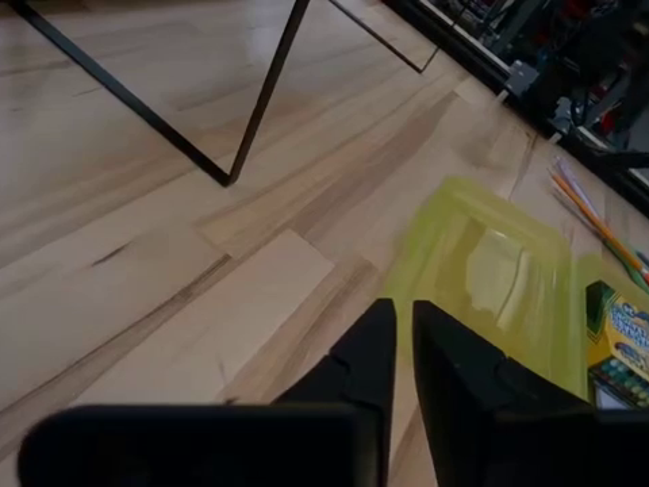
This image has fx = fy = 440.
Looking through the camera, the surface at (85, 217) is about 25.0 cm away.
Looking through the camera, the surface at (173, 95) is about 34.4 cm away.
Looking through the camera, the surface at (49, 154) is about 26.5 cm away.
